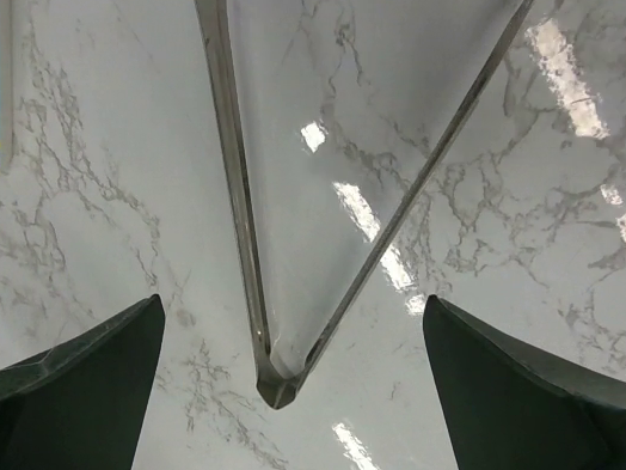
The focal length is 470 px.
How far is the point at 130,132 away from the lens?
23.9cm

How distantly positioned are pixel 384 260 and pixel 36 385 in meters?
0.172

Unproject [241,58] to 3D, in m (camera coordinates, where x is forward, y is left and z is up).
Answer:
(0.210, 0.032, 0.079)

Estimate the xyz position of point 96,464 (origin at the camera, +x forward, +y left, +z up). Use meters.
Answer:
(0.098, 0.047, -0.050)

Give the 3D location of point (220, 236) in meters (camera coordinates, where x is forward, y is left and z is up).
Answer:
(0.249, 0.050, -0.001)

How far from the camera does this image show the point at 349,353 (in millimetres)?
256

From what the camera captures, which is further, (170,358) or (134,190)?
(170,358)

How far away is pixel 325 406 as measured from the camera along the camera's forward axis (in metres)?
0.276

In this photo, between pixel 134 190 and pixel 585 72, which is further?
pixel 134 190

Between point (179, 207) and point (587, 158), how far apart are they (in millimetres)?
191

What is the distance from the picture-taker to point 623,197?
0.191 metres

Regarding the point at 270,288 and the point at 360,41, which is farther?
the point at 270,288

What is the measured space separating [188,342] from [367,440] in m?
0.124

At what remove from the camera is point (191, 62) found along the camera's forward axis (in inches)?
8.53

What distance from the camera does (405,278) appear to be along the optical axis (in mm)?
230

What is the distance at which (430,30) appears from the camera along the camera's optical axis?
18.6cm

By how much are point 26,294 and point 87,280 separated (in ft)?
0.190

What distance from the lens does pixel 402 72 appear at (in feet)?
0.639

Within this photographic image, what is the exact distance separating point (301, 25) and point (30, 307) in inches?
10.33

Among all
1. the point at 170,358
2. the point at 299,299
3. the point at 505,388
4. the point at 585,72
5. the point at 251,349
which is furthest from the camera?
the point at 170,358

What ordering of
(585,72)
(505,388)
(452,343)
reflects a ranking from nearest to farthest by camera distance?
(505,388) → (452,343) → (585,72)

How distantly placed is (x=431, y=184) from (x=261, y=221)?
0.086 m

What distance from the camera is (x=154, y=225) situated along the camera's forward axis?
25.8 centimetres
